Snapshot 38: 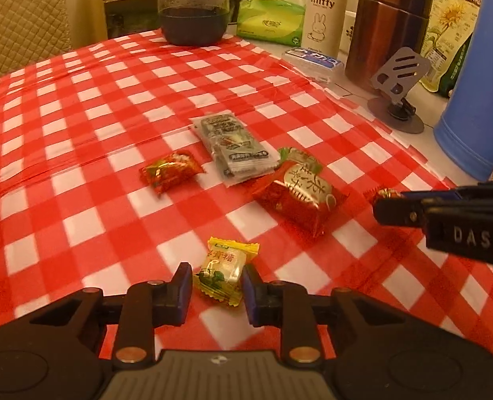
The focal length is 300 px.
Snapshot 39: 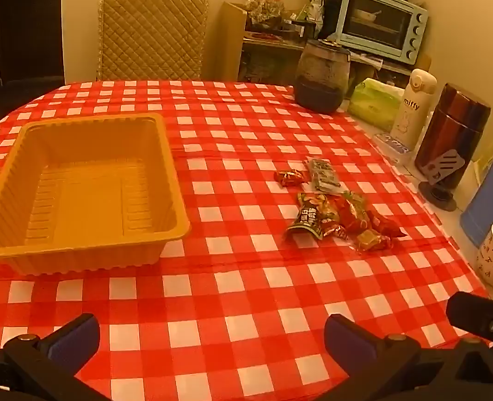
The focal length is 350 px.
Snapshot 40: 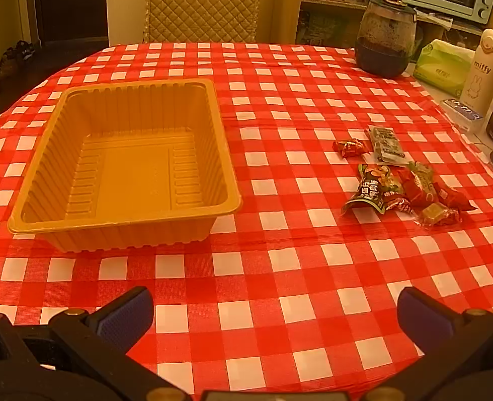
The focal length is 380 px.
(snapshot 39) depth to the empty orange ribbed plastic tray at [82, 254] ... 30.1 centimetres.
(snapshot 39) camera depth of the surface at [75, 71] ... 144.2 centimetres.
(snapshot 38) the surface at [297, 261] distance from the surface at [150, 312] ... 13.3 centimetres.
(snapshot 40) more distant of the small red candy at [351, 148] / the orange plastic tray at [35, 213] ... The small red candy.
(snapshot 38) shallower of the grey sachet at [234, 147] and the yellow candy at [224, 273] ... The yellow candy.
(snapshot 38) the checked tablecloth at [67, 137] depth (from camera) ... 26.3 centimetres.
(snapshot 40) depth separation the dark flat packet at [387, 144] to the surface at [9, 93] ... 169.0 centimetres.
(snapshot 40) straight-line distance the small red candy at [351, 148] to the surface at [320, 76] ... 27.2 centimetres.
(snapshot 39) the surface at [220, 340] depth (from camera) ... 30.1 centimetres.
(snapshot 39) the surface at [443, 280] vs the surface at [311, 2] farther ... The surface at [311, 2].
